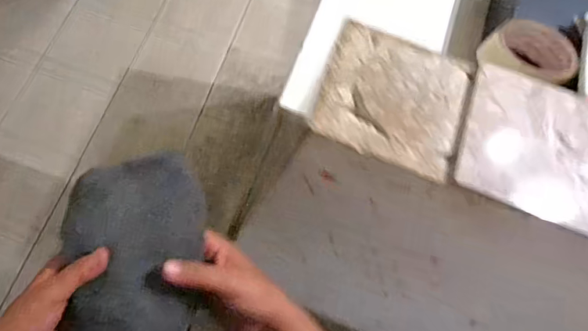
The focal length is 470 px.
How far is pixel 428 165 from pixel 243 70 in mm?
1291

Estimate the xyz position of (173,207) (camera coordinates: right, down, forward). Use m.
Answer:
(-0.111, 0.038, 0.413)

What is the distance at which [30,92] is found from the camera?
4.807ft

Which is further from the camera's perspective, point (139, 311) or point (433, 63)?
point (433, 63)

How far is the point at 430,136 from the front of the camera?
433 millimetres

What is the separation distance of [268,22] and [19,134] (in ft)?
3.181

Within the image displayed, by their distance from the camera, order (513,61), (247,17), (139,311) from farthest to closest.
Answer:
(247,17) → (513,61) → (139,311)

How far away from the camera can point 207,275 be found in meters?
0.388

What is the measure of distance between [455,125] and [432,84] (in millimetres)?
43

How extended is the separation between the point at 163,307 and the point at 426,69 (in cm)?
32.2

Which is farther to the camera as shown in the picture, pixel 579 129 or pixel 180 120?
pixel 180 120

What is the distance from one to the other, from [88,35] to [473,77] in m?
1.485

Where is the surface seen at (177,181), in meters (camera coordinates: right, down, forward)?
(-0.109, 0.014, 0.418)

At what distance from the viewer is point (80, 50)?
155.1 cm

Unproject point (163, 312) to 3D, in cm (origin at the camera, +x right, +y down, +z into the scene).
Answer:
(-11.5, 12.6, 40.0)

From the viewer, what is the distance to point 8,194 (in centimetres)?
145.1

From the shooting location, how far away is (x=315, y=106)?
424mm

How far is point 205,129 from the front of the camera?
1520 millimetres

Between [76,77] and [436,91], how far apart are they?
143.4 cm

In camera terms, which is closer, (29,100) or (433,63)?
(433,63)

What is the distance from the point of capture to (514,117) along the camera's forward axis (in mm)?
445

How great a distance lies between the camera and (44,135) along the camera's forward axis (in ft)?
4.900

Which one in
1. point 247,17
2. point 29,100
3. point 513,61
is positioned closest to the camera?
point 513,61
